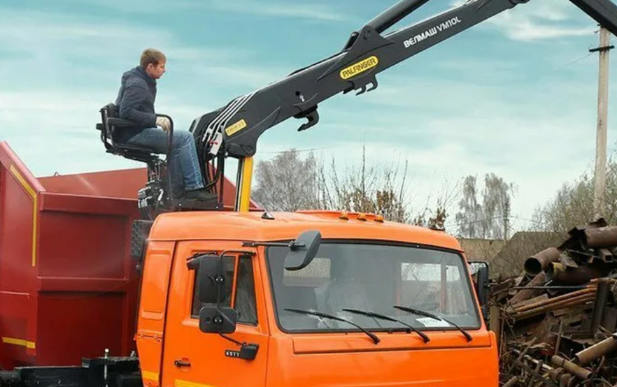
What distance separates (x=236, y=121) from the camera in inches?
312

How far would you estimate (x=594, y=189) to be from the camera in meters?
17.7

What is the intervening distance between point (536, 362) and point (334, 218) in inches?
198

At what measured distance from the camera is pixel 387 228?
6.60 metres

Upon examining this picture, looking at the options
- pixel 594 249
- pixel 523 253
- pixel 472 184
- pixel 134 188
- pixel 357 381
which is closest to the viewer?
pixel 357 381

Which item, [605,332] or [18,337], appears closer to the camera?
[18,337]

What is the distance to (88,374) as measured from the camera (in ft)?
26.4

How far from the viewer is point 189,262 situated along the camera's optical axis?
651cm

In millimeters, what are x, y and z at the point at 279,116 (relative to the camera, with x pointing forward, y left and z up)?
(8175, 252, 670)

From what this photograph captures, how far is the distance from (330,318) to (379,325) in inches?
13.9

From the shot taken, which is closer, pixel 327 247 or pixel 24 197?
pixel 327 247

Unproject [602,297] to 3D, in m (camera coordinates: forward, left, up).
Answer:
(11.09, -3.48, -1.24)

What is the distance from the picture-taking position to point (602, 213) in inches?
581

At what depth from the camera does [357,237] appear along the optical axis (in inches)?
250

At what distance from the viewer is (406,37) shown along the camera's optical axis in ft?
28.5

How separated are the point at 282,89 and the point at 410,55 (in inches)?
52.6

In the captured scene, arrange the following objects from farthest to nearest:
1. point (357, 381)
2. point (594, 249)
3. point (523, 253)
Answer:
1. point (523, 253)
2. point (594, 249)
3. point (357, 381)

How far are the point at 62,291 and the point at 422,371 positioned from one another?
3339 millimetres

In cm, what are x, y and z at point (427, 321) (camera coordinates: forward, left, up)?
(637, -81, -87)

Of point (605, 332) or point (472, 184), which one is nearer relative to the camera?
point (605, 332)

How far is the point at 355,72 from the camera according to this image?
848 centimetres

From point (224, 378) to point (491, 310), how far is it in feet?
20.6

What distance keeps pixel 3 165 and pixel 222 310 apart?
3.48 m
